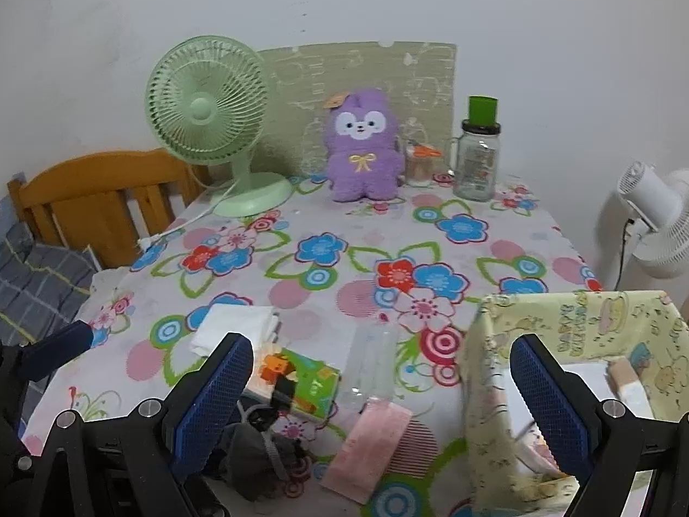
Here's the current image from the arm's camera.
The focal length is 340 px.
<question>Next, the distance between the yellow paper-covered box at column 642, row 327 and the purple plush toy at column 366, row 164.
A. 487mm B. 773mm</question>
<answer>A. 487mm</answer>
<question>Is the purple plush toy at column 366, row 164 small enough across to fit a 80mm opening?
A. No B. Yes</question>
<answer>A. No</answer>
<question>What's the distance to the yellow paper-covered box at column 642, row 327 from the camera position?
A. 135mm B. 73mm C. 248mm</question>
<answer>C. 248mm</answer>
